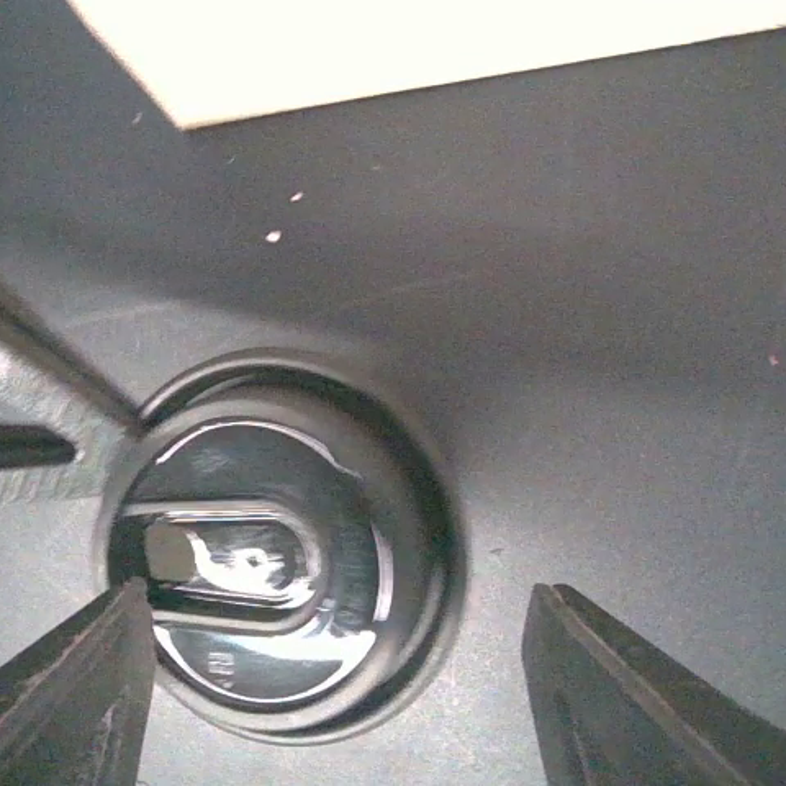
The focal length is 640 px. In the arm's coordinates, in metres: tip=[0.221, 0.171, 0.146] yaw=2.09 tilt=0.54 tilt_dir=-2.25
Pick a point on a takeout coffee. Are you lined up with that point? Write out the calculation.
Takeout coffee: pixel (280, 565)
Going straight down, the gripper lands at: (373, 571)
Gap right in the image ≈ -0.020 m
Gap up in the image ≈ 0.000 m
Image right, in the arm's axes = (cos(yaw), sin(yaw)) = (cos(2.09), sin(2.09)) = (-0.496, 0.868)
Image up, in the arm's axes = (-sin(yaw), cos(yaw)) = (-0.868, -0.496)
Move = gap right * image right + gap up * image up = -0.020 * (-0.496, 0.868) + 0.000 * (-0.868, -0.496) = (0.010, -0.017) m
Goal = tip + move = (0.221, 0.171) + (0.010, -0.017) = (0.231, 0.154) m
Distance to move = sqrt(0.010^2 + (-0.017)^2) = 0.01972 m
Lined up (within 0.02 m)? 0.01972 < 0.02, so yes
